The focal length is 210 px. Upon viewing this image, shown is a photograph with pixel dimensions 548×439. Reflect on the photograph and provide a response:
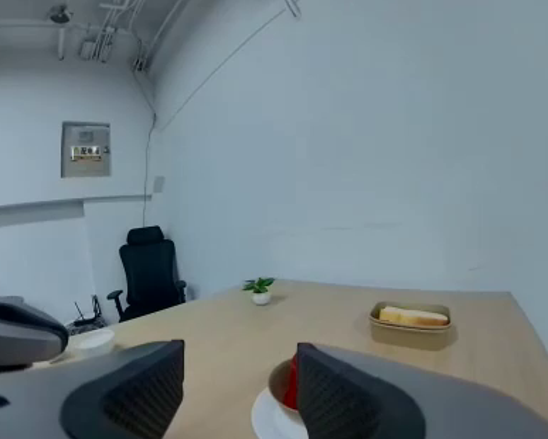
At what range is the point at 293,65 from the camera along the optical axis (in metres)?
0.957

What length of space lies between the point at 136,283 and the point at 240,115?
5.498 feet

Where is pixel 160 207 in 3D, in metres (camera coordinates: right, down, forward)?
(-1.174, -0.145, 2.035)

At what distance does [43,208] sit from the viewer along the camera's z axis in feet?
4.101

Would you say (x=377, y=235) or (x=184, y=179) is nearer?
(x=377, y=235)

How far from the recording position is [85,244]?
152.1cm

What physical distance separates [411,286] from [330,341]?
1.488 ft

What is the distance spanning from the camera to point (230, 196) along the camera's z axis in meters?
1.317

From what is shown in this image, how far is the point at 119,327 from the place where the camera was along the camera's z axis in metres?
0.511

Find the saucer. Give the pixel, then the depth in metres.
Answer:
(274, 431), 0.196 metres

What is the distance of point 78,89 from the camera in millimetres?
1460

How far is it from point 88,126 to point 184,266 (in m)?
1.718

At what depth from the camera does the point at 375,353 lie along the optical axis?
35.6 cm

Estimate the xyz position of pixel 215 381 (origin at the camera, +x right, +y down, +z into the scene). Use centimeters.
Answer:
(-9.4, 28.6, 30.4)

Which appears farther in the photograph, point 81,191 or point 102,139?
point 102,139

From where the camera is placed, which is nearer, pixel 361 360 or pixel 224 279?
pixel 361 360

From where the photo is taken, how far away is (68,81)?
1.372 meters

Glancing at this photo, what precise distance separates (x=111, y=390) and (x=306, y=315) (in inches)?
23.59
